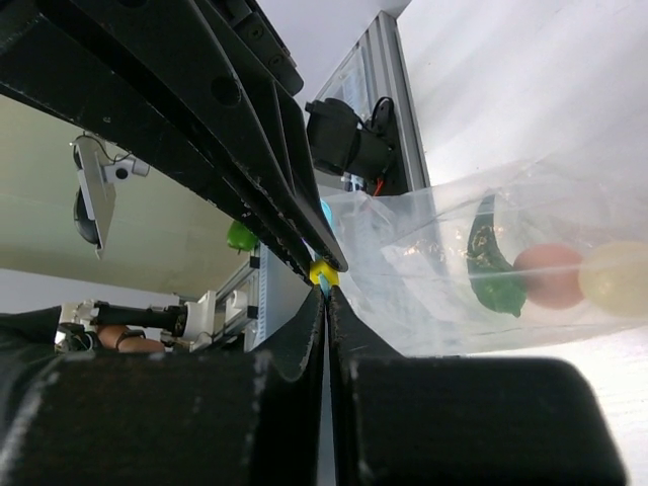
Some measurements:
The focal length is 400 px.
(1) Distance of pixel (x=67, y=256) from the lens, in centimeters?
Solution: 184.6 centimeters.
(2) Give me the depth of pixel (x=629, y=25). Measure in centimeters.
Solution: 32.7 centimeters.
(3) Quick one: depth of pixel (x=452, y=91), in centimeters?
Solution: 50.1 centimeters.
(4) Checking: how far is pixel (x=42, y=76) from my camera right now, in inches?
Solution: 4.3 inches.
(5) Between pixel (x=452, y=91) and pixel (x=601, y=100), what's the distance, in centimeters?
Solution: 19.9 centimeters.
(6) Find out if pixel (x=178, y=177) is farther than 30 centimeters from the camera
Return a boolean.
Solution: False
